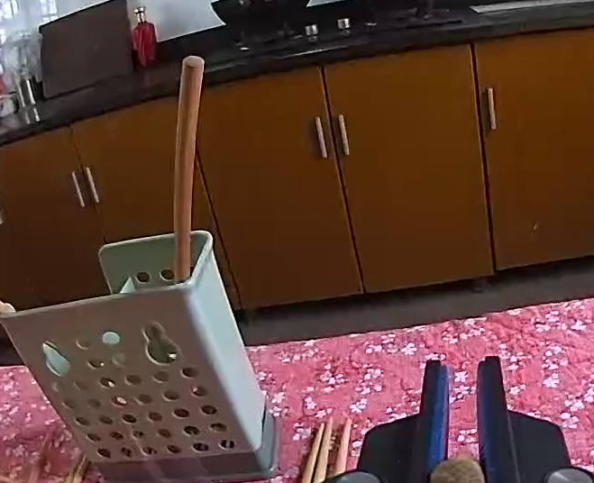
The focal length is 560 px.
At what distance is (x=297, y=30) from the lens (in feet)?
5.20

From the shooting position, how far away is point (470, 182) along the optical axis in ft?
4.76

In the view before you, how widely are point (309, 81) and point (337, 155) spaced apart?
21.3 cm

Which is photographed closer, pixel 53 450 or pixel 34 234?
pixel 53 450

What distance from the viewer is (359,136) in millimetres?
1444

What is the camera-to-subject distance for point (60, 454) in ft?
1.29

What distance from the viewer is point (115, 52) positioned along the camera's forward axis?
77.60 inches

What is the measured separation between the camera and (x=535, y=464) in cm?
8.2

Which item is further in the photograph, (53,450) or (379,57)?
(379,57)

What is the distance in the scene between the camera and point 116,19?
6.348 ft

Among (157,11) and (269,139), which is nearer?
(269,139)

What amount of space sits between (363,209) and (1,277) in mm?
1356

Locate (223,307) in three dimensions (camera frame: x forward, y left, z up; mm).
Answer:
(319, 43, -37)

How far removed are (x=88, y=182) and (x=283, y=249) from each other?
2.100 ft

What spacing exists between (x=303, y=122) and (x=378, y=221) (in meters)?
0.35

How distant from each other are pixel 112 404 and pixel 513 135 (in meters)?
1.31

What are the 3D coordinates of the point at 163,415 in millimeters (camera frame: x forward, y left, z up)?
(317, 84, -101)

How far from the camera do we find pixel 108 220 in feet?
5.47

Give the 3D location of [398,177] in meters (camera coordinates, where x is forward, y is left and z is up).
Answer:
(1.477, -0.272, 0.174)

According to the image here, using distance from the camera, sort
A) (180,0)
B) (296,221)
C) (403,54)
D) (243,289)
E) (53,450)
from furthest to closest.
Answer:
(180,0) > (243,289) > (296,221) > (403,54) > (53,450)

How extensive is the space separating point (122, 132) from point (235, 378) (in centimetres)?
136.9

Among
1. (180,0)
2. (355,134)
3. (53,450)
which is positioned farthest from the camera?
(180,0)

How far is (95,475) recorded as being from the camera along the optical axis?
1.203ft
